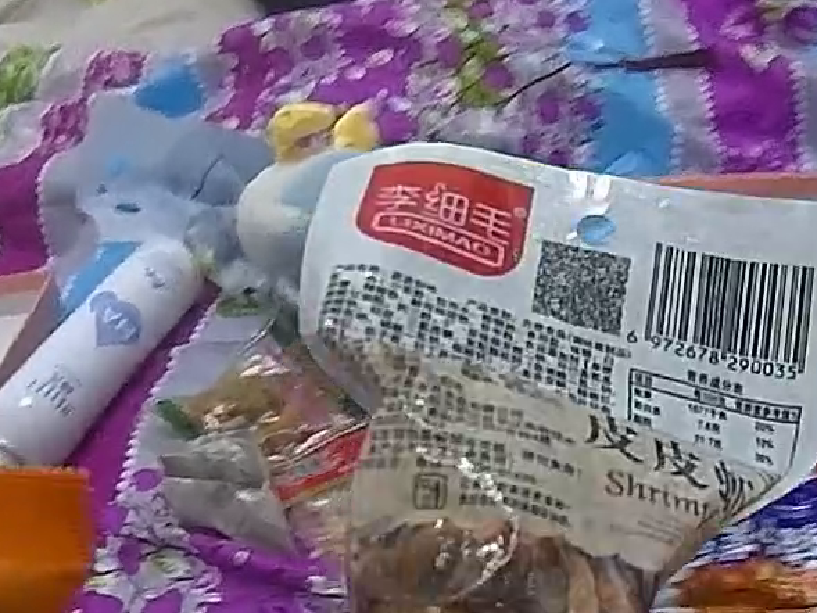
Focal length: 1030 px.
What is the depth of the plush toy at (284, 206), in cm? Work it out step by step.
Actual span ~ 12.0 cm
Edges: (252, 267), (336, 109)
Apparent span = sqrt((336 - 252)**2 + (267 - 109)**2) = 179 px
Depth = focal length * actual span / apparent span = 1030 * 12.0 / 179 = 69.1 cm
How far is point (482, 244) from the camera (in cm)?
17.1
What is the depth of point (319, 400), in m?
0.60
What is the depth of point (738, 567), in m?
0.42
